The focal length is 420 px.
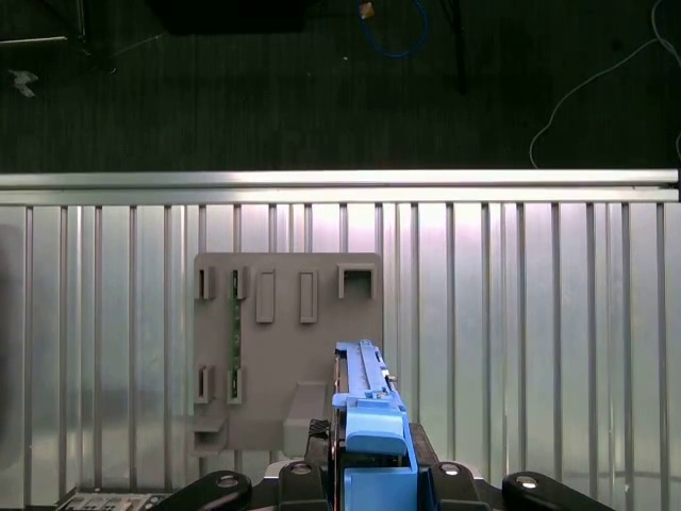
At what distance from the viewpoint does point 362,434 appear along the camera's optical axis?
0.12 m

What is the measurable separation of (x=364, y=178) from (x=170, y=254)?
0.23m

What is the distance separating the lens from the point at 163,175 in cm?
46.8

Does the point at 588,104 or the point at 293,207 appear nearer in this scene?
the point at 293,207

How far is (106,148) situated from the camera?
1.27 meters

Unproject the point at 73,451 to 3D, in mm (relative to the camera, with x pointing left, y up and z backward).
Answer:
(300, -215, -468)

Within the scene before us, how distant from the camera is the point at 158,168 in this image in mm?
1266

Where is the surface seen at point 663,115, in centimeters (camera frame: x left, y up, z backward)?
(-99.1, 44.6, -127.8)

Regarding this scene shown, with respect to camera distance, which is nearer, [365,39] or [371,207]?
[371,207]

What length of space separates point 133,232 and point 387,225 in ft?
0.94

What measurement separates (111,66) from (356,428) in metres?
1.49

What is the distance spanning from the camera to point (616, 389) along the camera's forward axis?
0.47m

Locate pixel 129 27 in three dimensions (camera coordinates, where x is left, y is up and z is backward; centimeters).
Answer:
(64.7, 71.5, -127.3)

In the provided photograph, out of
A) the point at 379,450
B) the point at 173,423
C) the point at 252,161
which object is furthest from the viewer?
the point at 252,161

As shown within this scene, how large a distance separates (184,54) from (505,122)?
999 mm

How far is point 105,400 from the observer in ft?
1.54

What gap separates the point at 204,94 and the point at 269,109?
203mm

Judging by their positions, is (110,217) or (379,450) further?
(110,217)

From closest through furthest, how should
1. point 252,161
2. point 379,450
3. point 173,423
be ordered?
1. point 379,450
2. point 173,423
3. point 252,161

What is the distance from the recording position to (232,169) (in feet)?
4.14

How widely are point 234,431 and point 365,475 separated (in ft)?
1.26

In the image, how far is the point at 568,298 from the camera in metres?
0.47

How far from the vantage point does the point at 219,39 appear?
1.27 metres
